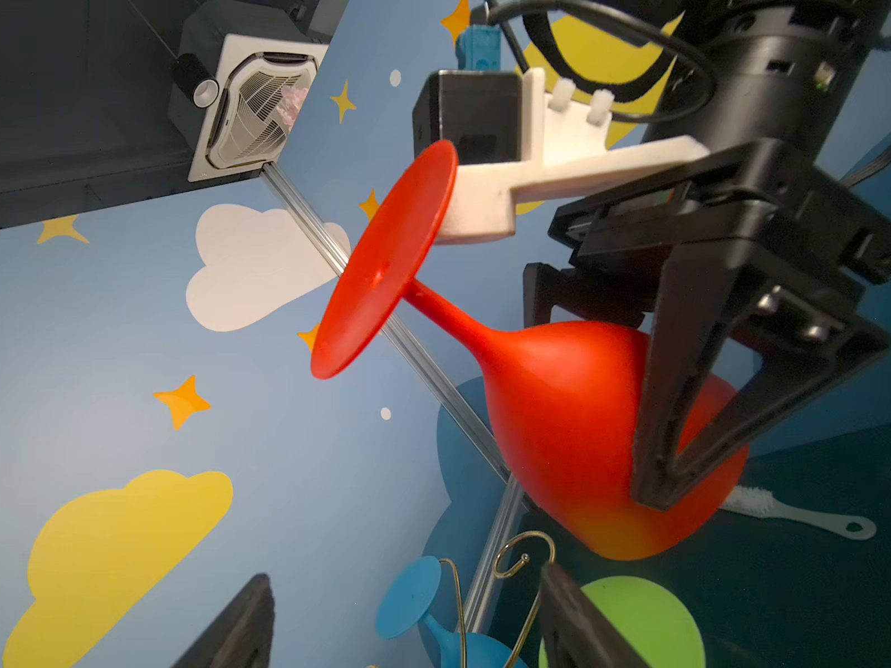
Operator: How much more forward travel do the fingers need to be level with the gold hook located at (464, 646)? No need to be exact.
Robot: 123 millimetres
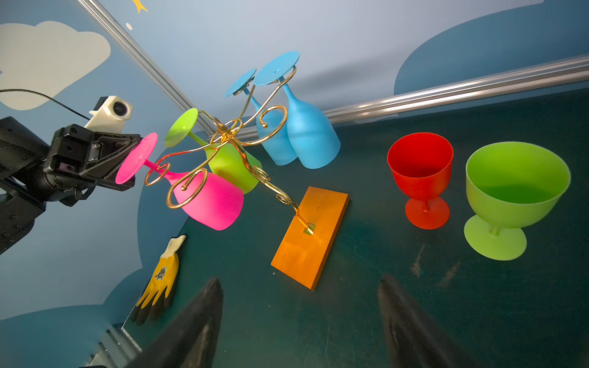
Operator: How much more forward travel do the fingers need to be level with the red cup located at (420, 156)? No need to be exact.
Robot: 262 millimetres
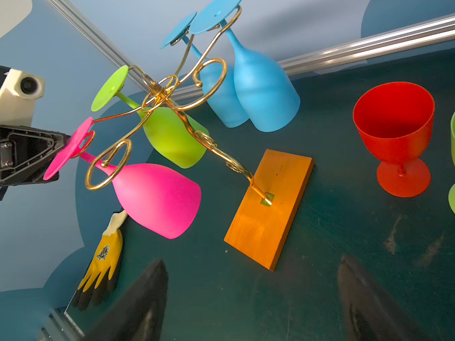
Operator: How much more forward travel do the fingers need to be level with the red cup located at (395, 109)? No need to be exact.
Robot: 243 millimetres
